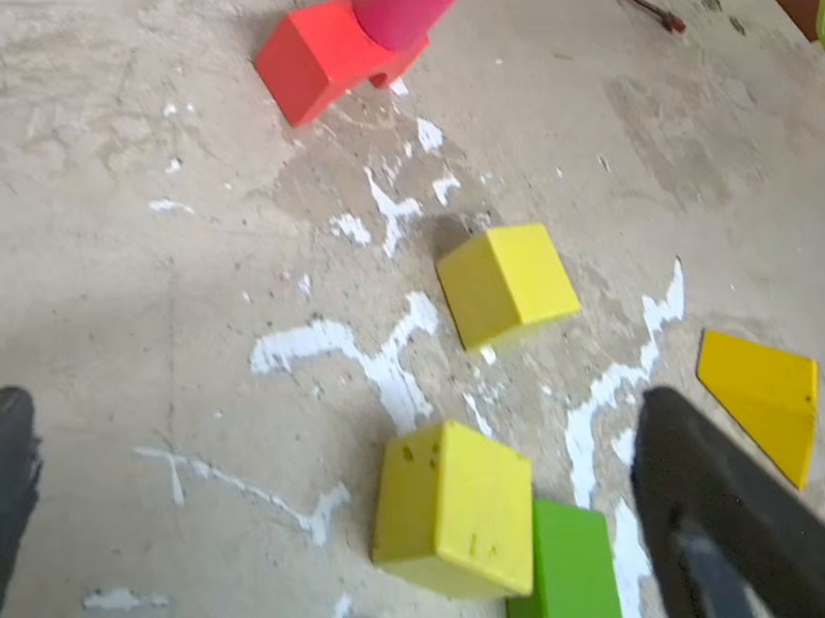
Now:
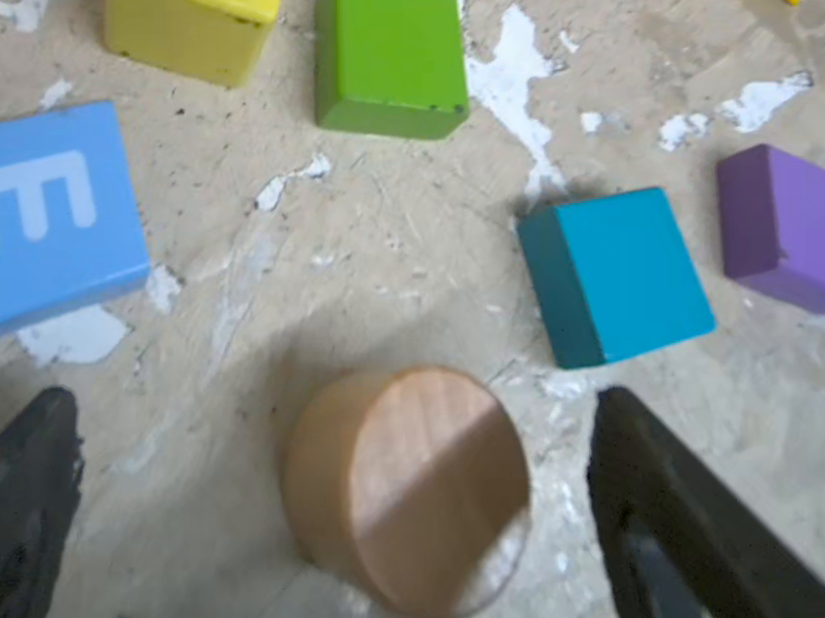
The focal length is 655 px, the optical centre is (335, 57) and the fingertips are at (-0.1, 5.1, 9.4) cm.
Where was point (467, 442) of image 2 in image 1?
out of view
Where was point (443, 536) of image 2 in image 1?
out of view
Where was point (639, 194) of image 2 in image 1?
out of view
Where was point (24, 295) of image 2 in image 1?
out of view
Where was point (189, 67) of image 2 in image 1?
[428, 584]
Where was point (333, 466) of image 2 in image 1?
out of view
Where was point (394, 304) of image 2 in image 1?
out of view
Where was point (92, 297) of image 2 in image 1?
out of view
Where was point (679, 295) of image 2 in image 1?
out of view
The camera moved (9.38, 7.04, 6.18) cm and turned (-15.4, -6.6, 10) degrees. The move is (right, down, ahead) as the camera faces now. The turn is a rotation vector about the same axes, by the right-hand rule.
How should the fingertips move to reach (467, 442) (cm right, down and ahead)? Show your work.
Same point in image 1: out of view, so can't triangulate
Depth by eye: about 9.4 cm
Right of the camera: about 1.9 cm
Down from the camera: about 5.2 cm
From the fingertips = (right, down, depth) - fingertips = (1.9, 5.2, 9.4) - (-0.1, 5.1, 9.4) = (2.0, 0.1, 0.0) cm
Between the fingers? yes
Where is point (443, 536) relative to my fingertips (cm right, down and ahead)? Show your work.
Same point in image 1: out of view, so can't triangulate
Depth by eye: about 8.8 cm
Right of the camera: about 1.4 cm
Down from the camera: about 6.0 cm
From the fingertips = (right, down, depth) - fingertips = (1.4, 6.0, 8.8) - (-0.1, 5.1, 9.4) = (1.5, 0.9, -0.6) cm
Between the fingers? yes
